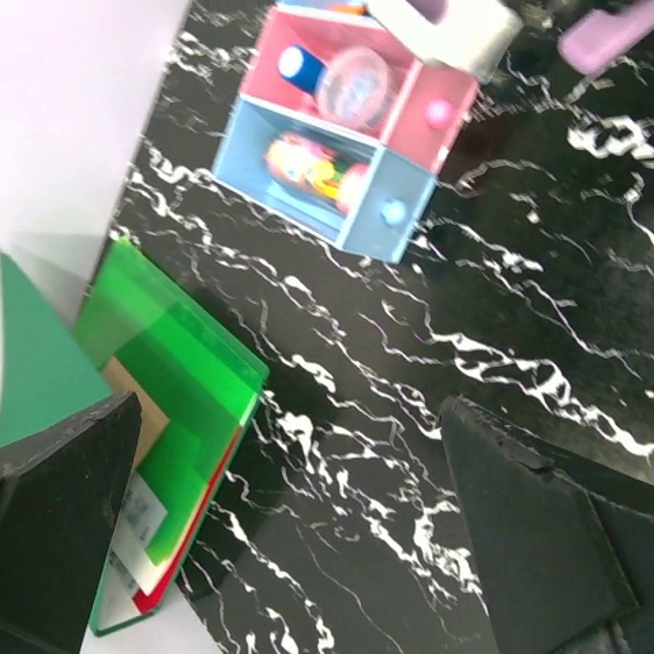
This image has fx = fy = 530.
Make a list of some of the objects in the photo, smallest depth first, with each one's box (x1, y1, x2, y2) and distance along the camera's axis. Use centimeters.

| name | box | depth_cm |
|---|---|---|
| pink plastic object | [425, 99, 454, 129] | 36.5 |
| pink and blue organizer | [213, 0, 480, 263] | 38.0 |
| pink plastic object | [315, 46, 395, 131] | 40.5 |
| blue cap bottle | [278, 45, 326, 94] | 41.7 |
| colorful plastic bottle | [264, 132, 368, 214] | 43.4 |

